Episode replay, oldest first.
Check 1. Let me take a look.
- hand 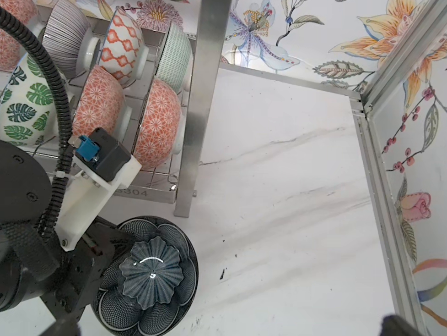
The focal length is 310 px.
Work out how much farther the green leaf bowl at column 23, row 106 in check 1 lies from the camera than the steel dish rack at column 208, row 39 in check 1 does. Roughly 120 millimeters farther from the camera.
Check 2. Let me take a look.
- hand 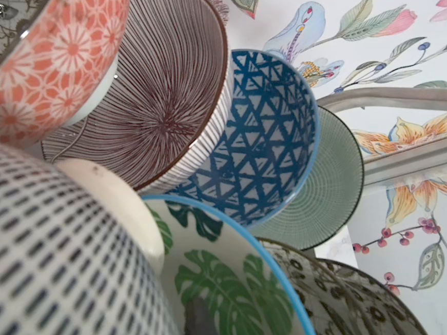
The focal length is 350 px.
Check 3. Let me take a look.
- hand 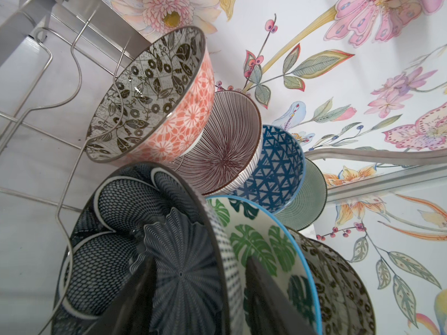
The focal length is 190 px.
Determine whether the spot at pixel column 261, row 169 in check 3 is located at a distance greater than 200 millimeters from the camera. Yes
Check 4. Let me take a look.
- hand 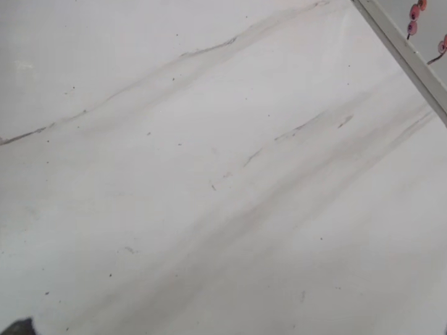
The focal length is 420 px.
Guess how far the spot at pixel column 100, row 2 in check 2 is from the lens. Looks like 93 millimeters.
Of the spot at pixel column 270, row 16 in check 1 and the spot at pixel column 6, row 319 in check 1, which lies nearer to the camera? Closer: the spot at pixel column 6, row 319 in check 1
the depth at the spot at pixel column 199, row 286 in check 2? I'd say 164 millimeters.
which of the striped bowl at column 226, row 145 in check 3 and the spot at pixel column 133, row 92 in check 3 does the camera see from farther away That would be the striped bowl at column 226, row 145 in check 3.
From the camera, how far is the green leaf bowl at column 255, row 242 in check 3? That's 164 millimeters.
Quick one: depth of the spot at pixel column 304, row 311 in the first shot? Its depth is about 396 millimeters.
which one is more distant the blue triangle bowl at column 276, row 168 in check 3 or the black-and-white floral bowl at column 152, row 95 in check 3 The blue triangle bowl, I'd say.
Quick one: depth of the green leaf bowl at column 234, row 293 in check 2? The camera is 152 millimeters from the green leaf bowl at column 234, row 293 in check 2.
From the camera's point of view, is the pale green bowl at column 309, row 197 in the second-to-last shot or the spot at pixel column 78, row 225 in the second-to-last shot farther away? The pale green bowl at column 309, row 197 in the second-to-last shot is further.
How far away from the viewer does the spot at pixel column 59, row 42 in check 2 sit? The depth is 84 millimeters.
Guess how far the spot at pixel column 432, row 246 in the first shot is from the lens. Somewhere near 472 millimeters.
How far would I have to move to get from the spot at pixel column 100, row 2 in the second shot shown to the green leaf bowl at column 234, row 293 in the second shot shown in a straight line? roughly 117 millimeters
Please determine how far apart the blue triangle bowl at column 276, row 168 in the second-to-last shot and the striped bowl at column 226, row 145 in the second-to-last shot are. Straight line: 84 millimeters.
